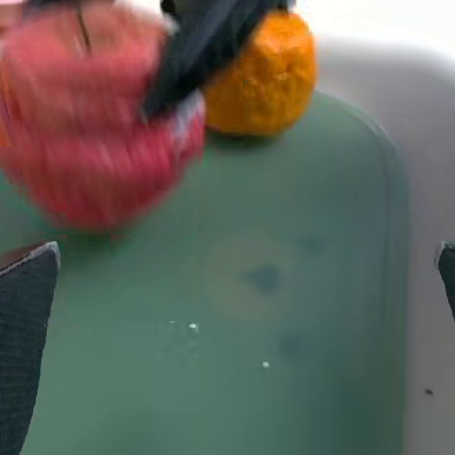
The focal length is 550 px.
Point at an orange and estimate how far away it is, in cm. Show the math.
Location: (258, 95)
Endpoints: (226, 133), (311, 35)
Apparent size = √((311 − 226)² + (133 − 35)²) = 130 px
Real size ≈ 6.1 cm
Distance = focal length × real size ÷ apparent size = 550 × 6.1 ÷ 130 = 25.8 cm
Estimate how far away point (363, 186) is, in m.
0.26
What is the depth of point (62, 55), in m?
0.17
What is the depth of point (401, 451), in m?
0.16
